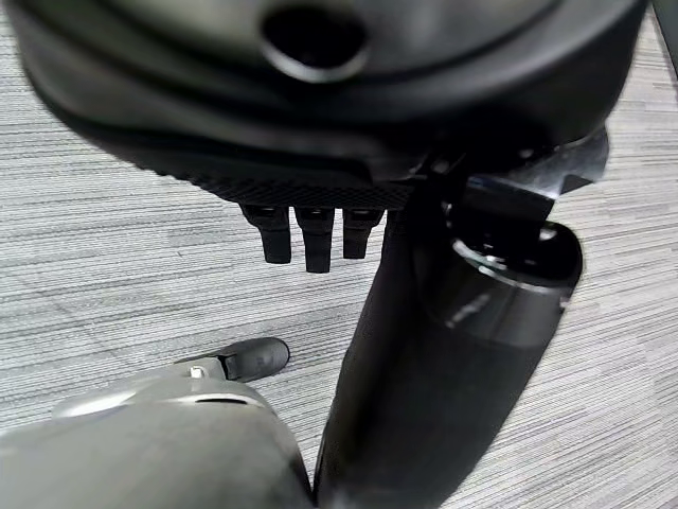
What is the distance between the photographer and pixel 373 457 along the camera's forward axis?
0.318ft

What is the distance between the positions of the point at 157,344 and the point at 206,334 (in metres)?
0.074

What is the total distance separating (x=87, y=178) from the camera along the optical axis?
521 mm

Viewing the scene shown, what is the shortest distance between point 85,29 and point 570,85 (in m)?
0.076

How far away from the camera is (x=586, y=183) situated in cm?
6.9

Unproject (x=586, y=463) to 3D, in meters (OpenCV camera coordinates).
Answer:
(0.516, 0.438, 0.708)

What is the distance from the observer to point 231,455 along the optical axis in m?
0.142

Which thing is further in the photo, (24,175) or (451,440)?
(24,175)

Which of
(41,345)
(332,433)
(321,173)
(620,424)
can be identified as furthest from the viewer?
(620,424)

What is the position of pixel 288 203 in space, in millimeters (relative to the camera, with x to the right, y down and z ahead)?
(-19, -18, 92)

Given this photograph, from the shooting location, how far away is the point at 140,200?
21.11 inches

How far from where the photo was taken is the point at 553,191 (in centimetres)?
6.5

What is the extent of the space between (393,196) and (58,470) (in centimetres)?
15.9

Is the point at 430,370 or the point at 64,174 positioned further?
the point at 64,174

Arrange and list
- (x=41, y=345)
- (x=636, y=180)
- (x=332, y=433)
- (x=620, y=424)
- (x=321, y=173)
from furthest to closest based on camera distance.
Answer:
(x=636, y=180) > (x=620, y=424) > (x=41, y=345) > (x=332, y=433) > (x=321, y=173)

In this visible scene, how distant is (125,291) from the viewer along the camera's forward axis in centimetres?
52.0

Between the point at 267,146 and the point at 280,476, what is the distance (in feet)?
0.482

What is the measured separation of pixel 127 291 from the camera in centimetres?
52.1

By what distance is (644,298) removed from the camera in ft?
2.694

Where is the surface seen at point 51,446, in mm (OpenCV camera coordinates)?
(-128, 76, 133)

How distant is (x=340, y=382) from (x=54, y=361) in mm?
607

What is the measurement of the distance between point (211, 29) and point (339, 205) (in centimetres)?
5.1
